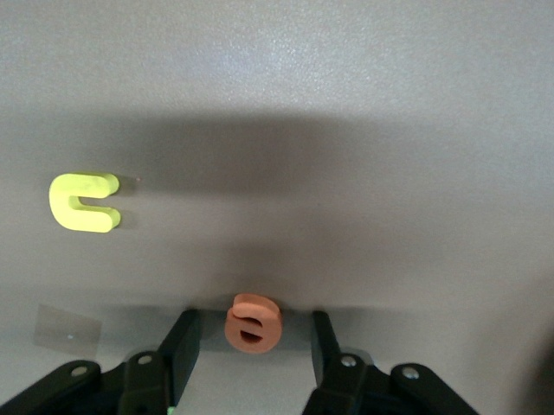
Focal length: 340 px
Query: Tell me how far into the scene the surface at (274, 143) sits, measured from the camera. [inches] Return JSON.
Result: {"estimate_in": 5.2}
Query: whether the surface at (467, 307) is farther from the viewer than the surface at (182, 15)
Return JSON.
Result: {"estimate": true}
Query: distance camera the surface at (412, 230)
[inches] Return JSON.
Result: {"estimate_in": 5.5}
Query: Camera distance of the surface at (195, 185)? [inches] Return JSON.
Result: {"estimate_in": 5.4}
Query: How far off is the surface at (467, 307) from the surface at (195, 185)? [inches] Return JSON.
Result: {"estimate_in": 5.2}
Query: What is the depth value of the surface at (332, 264)? [inches] Return JSON.
Result: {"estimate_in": 5.7}
Query: Estimate the camera's range to the surface at (147, 319). [inches] Return JSON.
Result: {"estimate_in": 6.1}
